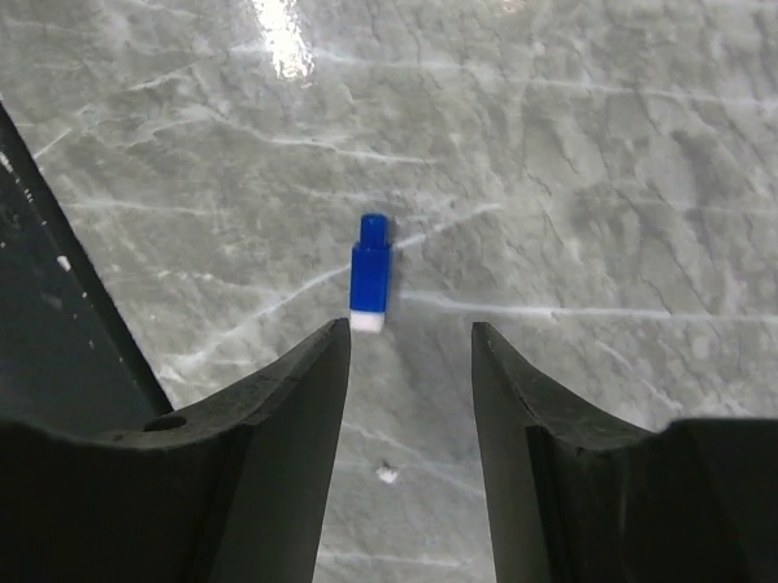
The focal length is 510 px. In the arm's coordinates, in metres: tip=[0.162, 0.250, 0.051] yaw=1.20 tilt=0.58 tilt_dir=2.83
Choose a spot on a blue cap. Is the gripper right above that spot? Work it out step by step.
Blue cap: at (370, 252)
Where the gripper would land: (416, 287)
Error right in the image ≈ -0.014 m
Error up in the image ≈ 0.016 m
Image right, in the arm's axes = (cos(yaw), sin(yaw)) = (cos(1.20), sin(1.20)) = (0.362, 0.932)
Image up, in the arm's axes = (-sin(yaw), cos(yaw)) = (-0.932, 0.362)
Move = error right · image right + error up · image up = -0.014 · (0.362, 0.932) + 0.016 · (-0.932, 0.362) = (-0.020, -0.007) m
Goal = tip + move = (0.162, 0.250) + (-0.020, -0.007) = (0.142, 0.243) m
Length of the move = √((-0.020)² + (-0.007)²) = 0.021 m
Lined up (within 0.02 m)? 0.021 ≥ 0.02, so no
